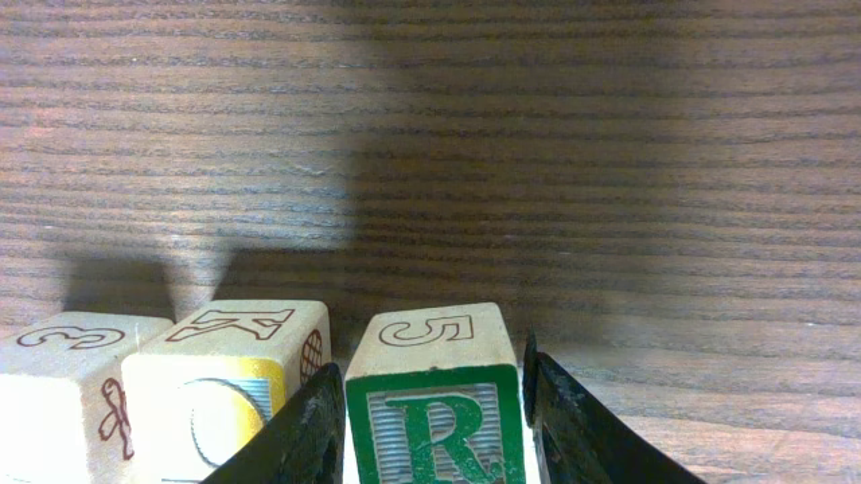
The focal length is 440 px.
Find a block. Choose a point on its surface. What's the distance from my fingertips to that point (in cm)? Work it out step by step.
Where the fingertips would meet: pixel (425, 400), depth ~ 9.5 cm
Block: pixel (432, 371), depth ~ 7.7 cm
Forward = object depth - fingertip depth = 7.7 - 9.5 = -1.8 cm
Right of the fingertips ~ 0.1 cm
Down from the fingertips ~ -1.2 cm
Total distance = sqrt(forward**2 + right**2 + down**2) = sqrt((-1.8)**2 + 0.1**2 + (-1.2)**2) = 2.2 cm
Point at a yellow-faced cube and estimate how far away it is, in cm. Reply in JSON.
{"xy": [213, 377], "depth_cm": 7.6}
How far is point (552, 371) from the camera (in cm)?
8.5
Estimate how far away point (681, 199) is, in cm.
9.5
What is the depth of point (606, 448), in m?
0.060
